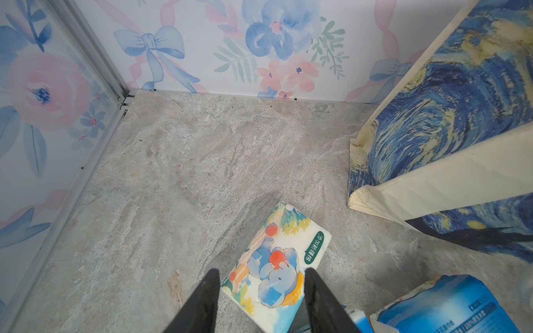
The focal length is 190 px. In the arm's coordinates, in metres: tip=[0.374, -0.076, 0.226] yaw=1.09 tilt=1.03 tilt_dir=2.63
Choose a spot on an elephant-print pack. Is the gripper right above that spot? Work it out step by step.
Elephant-print pack: at (276, 259)
Spot straight below the gripper: (256, 286)
Offset right in the image ≈ 0.025 m
Offset up in the image ≈ 0.028 m
Image right, in the arm's axes = (cos(yaw), sin(yaw)) = (cos(1.09), sin(1.09)) = (0.462, 0.887)
Image up, in the arm's axes = (-sin(yaw), cos(yaw)) = (-0.887, 0.462)
Move = offset right · image right + offset up · image up = 0.025 · (0.462, 0.887) + 0.028 · (-0.887, 0.462) = (-0.013, 0.035) m
Target = tip + move = (0.374, -0.076) + (-0.013, 0.035) = (0.361, -0.041) m
Length of the move = √((-0.013)² + 0.035²) = 0.037 m
Lined up (within 0.02 m)? 0.037 ≥ 0.02, so no
